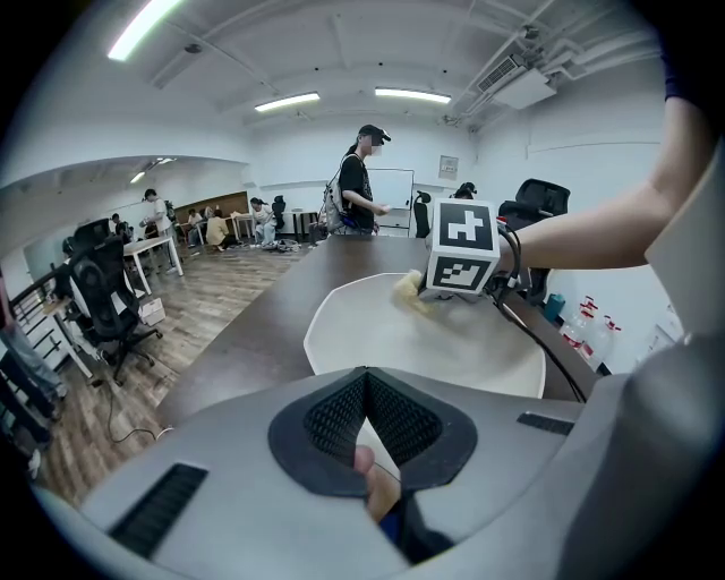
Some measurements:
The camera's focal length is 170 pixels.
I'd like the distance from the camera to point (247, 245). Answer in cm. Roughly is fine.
~413 cm
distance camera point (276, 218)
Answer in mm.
~4336 mm
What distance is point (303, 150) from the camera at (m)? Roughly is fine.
~3.76 m
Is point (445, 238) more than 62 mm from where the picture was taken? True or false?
true
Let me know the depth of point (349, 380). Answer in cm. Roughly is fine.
~9 cm
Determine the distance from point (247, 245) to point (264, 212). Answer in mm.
~1022 mm
